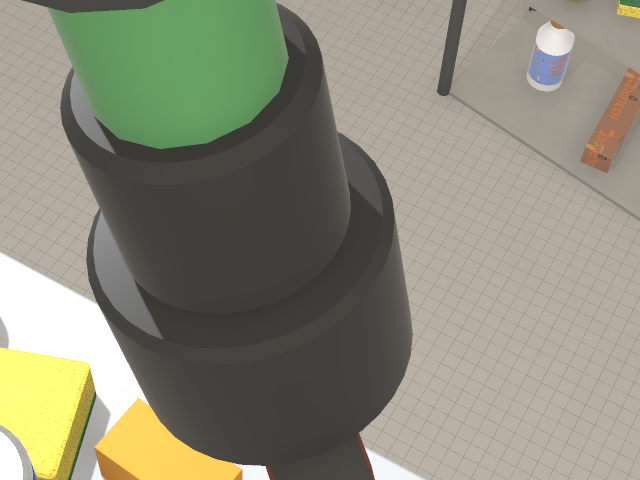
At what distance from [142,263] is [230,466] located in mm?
417

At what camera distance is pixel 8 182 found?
1.89m

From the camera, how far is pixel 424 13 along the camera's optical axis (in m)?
2.13

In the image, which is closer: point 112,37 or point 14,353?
point 112,37

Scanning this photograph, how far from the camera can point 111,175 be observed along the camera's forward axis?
24.1 centimetres

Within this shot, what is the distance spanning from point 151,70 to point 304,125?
0.115ft

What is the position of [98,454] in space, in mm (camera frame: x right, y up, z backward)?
(-120, -117, -675)

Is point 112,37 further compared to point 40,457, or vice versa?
point 40,457

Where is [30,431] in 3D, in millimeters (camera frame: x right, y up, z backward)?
(-157, -104, -675)

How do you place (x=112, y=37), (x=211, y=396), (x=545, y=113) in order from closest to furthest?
1. (x=112, y=37)
2. (x=211, y=396)
3. (x=545, y=113)

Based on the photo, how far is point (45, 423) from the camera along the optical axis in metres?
0.68

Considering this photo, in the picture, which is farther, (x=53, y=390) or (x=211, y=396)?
(x=53, y=390)

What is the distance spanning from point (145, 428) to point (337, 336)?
42.1cm

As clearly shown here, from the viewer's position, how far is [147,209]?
9.68 inches

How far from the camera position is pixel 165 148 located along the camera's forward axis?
0.786 ft

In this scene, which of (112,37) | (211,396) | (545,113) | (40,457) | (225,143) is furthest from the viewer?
(545,113)

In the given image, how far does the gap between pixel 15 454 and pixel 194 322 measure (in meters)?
0.34

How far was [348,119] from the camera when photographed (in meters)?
1.99

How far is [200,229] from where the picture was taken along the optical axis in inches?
9.79

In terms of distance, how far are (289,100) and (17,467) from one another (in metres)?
0.39

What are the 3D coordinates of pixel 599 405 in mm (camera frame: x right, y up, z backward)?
(385, -228, -1712)

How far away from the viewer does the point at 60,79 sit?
2011mm

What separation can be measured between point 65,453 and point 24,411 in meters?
0.03
